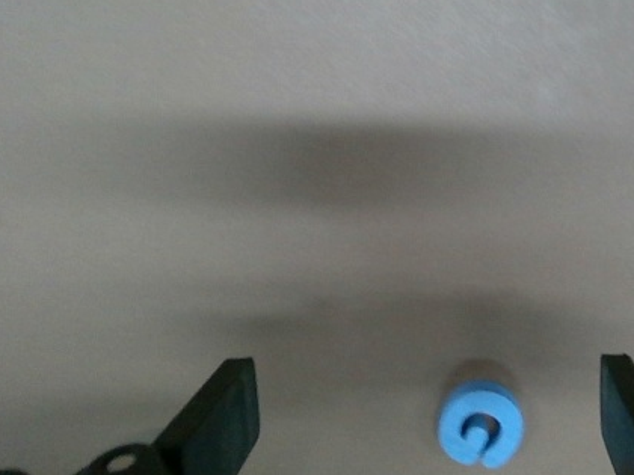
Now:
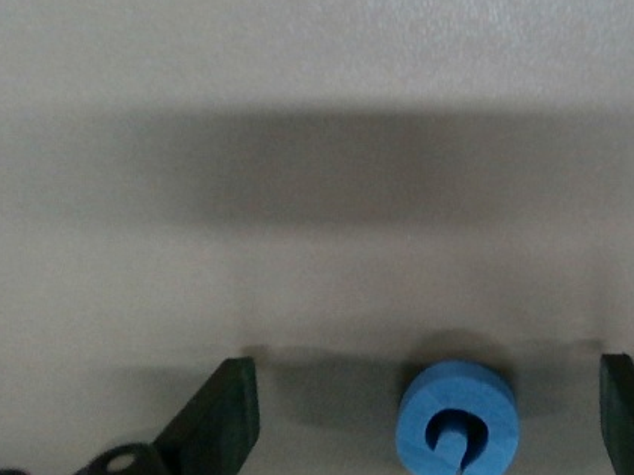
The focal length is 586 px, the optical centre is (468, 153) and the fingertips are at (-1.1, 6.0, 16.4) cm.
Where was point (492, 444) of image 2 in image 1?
[504, 437]
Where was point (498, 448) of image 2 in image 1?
[508, 440]
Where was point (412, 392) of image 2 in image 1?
[451, 402]
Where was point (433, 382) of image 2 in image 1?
[465, 394]
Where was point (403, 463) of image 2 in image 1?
[444, 447]
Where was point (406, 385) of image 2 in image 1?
[445, 395]
